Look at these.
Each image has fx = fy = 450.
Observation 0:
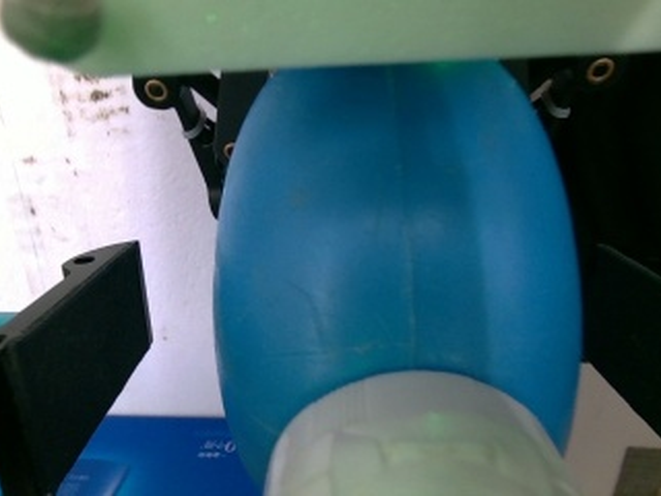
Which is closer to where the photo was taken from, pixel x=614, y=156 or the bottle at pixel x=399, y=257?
The bottle at pixel x=399, y=257
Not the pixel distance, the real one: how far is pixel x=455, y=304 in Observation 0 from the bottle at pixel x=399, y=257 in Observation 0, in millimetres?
11 mm
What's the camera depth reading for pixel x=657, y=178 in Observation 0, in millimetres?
321 mm
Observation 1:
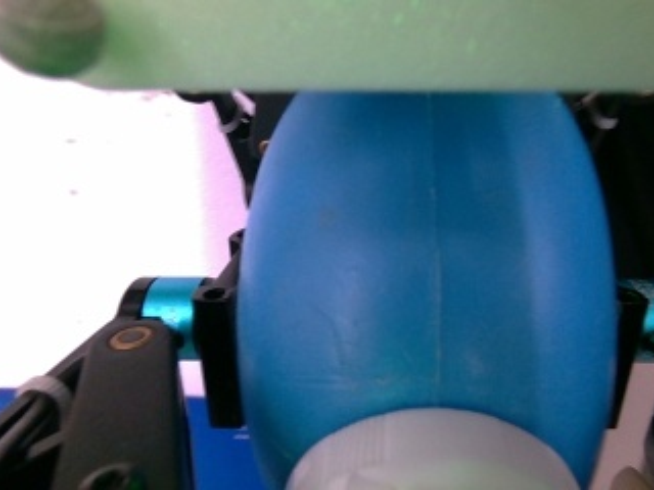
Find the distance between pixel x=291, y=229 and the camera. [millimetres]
69 mm
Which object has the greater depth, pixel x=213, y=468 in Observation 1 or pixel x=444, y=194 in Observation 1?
Pixel x=213, y=468 in Observation 1
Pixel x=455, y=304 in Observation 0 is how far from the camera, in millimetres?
65 mm
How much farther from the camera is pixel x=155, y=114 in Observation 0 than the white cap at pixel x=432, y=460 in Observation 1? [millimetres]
205 mm
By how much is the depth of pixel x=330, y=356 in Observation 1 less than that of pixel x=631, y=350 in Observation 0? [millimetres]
20 mm
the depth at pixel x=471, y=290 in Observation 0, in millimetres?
65 mm
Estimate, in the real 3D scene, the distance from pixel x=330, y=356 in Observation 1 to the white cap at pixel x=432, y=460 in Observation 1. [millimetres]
19 mm
